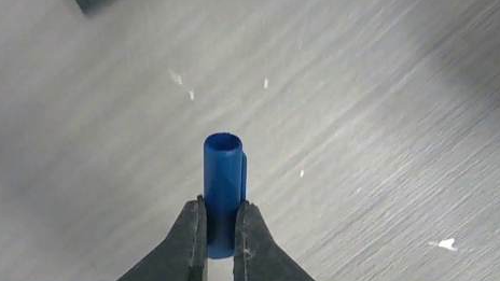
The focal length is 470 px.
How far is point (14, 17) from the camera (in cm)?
34.7
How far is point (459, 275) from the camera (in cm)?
36.9
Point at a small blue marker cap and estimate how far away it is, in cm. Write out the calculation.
Position in the image: (224, 157)
Opposite edges: (204, 195), (245, 195)
Apparent size = 245 - 204 = 41 px
True size: about 1.2 cm
Depth = focal length * true size / apparent size = 470 * 1.2 / 41 = 13.8 cm
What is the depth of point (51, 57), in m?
0.35
